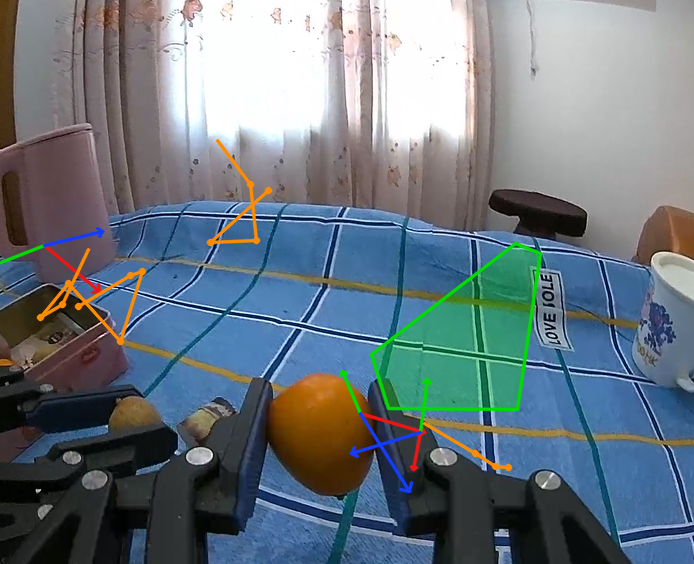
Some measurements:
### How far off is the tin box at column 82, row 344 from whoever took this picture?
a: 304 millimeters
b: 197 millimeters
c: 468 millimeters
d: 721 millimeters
b

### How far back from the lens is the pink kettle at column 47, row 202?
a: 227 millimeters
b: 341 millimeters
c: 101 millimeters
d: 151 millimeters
b

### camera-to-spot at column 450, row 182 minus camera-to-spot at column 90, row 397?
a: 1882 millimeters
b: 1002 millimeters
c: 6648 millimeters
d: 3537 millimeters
a

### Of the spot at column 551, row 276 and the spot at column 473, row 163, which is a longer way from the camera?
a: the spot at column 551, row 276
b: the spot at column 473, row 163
b

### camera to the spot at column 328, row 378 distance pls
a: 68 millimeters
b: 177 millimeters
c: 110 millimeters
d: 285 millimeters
c

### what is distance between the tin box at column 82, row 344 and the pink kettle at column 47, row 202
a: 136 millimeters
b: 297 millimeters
b

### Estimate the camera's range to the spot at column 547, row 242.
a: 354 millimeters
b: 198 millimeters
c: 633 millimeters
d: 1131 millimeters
a

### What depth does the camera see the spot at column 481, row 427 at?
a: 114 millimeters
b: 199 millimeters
b

